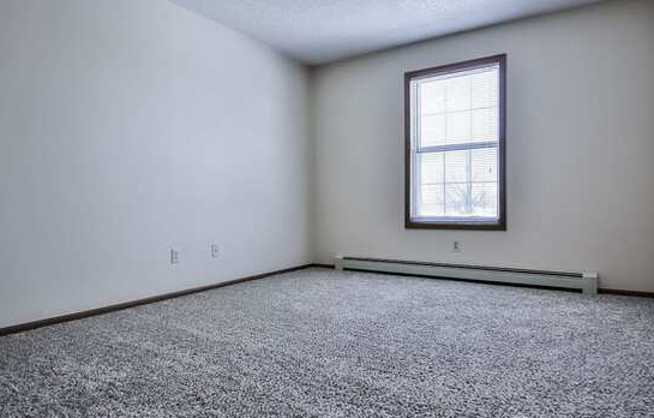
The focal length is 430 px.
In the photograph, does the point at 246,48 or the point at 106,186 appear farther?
the point at 246,48

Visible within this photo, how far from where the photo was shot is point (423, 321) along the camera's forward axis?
2.78m

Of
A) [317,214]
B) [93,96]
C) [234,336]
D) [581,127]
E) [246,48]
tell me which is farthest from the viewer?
[317,214]

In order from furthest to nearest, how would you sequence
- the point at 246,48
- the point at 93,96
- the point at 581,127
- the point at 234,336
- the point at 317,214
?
the point at 317,214
the point at 246,48
the point at 581,127
the point at 93,96
the point at 234,336

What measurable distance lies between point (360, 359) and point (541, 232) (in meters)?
2.68

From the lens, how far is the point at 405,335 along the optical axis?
2462mm

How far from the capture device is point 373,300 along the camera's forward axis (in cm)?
340

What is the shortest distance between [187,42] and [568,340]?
12.2 feet

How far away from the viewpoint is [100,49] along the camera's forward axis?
10.4ft

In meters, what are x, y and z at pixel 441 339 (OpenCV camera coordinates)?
(0.64, 0.73, 2.38)

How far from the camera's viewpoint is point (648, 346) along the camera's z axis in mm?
2209

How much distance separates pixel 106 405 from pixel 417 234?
356 centimetres

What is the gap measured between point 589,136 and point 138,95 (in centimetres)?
384

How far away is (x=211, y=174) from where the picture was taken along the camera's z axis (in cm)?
406

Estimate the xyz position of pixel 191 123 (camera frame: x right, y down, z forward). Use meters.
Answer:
(-1.22, -0.77, 3.88)

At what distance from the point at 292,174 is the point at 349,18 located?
6.06 ft

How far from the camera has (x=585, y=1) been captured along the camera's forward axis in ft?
12.0

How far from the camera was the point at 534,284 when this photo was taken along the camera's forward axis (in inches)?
151

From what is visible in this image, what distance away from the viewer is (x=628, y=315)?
9.41 ft

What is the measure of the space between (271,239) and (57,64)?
256cm

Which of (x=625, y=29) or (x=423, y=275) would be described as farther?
(x=423, y=275)

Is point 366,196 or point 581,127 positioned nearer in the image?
point 581,127

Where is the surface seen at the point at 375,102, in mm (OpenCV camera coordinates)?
(558, -1228, 4928)
